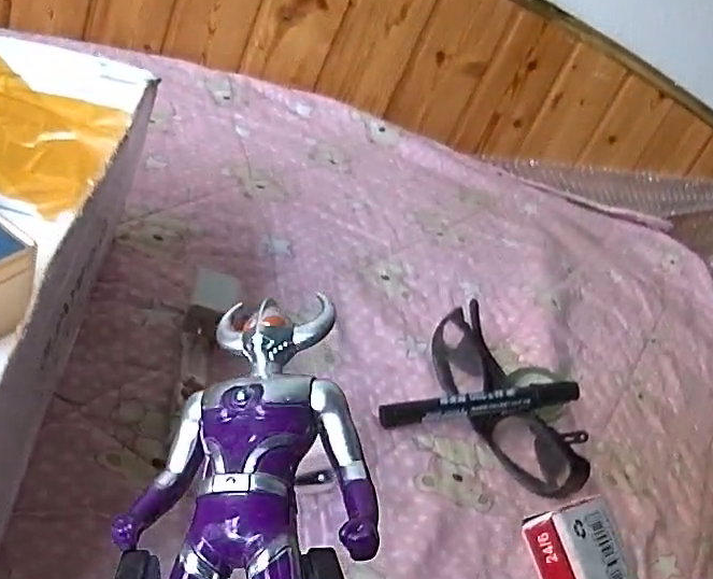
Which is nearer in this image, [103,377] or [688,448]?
[103,377]

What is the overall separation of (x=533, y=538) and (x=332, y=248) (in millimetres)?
364

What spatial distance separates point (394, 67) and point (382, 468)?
1.791 feet

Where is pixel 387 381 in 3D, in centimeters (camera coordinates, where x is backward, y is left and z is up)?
(-42.6, -2.0, -5.8)

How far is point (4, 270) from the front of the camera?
29.2 centimetres

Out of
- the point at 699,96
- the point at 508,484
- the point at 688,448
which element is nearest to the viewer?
the point at 508,484

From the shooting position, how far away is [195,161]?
0.55 m

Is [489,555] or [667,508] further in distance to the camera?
[667,508]

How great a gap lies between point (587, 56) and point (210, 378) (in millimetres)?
672

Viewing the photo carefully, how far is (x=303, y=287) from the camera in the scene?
466mm

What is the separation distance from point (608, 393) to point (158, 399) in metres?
0.39

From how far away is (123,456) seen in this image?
0.29 meters

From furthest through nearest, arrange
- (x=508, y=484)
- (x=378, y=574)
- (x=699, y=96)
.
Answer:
1. (x=699, y=96)
2. (x=508, y=484)
3. (x=378, y=574)

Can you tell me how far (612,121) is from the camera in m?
0.84

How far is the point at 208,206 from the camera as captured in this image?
496 mm

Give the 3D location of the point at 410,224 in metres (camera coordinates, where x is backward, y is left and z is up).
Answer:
(-0.617, -0.051, 0.061)

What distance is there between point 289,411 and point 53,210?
0.34 meters

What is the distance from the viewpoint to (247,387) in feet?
0.41

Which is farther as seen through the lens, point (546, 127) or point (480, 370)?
point (546, 127)

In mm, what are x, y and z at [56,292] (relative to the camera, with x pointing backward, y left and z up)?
(-212, 102, 1)

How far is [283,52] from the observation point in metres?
0.74

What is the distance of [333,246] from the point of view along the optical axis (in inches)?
20.56

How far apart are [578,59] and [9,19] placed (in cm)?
68.0
